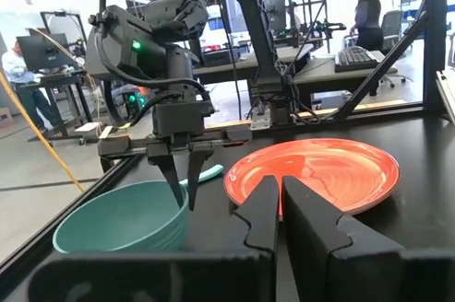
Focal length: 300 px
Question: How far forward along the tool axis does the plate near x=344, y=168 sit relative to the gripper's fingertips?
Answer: roughly 359 mm

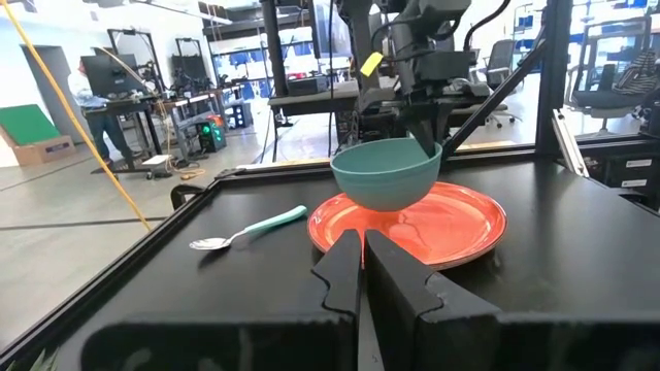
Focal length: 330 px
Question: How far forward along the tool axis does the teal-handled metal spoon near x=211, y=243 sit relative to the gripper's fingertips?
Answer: roughly 344 mm

